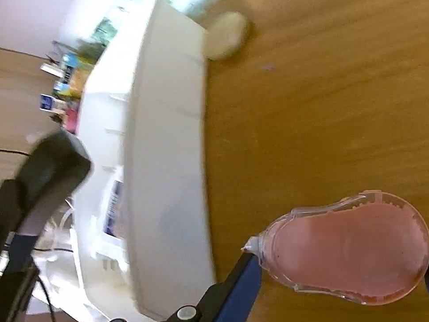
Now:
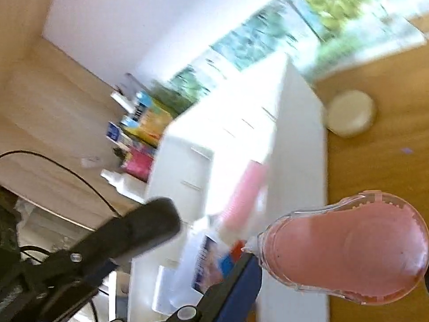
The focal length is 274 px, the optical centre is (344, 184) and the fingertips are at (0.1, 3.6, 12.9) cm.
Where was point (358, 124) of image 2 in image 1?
[228, 46]
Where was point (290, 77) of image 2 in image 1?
[157, 18]
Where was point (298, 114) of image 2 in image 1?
[164, 51]
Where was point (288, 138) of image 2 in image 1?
[150, 78]
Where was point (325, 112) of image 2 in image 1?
[206, 40]
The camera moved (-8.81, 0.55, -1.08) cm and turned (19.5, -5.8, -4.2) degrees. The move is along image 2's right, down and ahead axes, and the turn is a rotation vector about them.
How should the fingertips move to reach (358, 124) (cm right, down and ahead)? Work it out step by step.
In image 1: (228, 46)
Lens distortion: too large to triangulate
Depth ≈ 26.1 cm
Right of the camera = (x − centre x) × depth ÷ focal length = (358 − 344) × 26.1 ÷ 274 = 1.3 cm
Down from the camera = (y − centre y) × depth ÷ focal length = (124 − 184) × 26.1 ÷ 274 = -5.7 cm
From the fingertips = (right, down, depth) − fingertips = (1.3, -5.7, 26.1) − (0.1, 3.6, 12.9) = (1.2, -9.3, 13.2) cm
Between the fingers? no
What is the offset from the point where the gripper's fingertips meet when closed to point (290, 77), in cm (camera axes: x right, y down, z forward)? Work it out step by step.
In image 1: (157, 18)
Lens distortion: too large to triangulate
Depth ≈ 22.9 cm
Right of the camera ≈ -4.8 cm
Down from the camera ≈ -9.5 cm
From the fingertips = (right, down, depth) − fingertips = (-4.8, -9.5, 22.9) − (0.1, 3.6, 12.9) = (-4.9, -13.1, 10.0) cm
Between the fingers? no
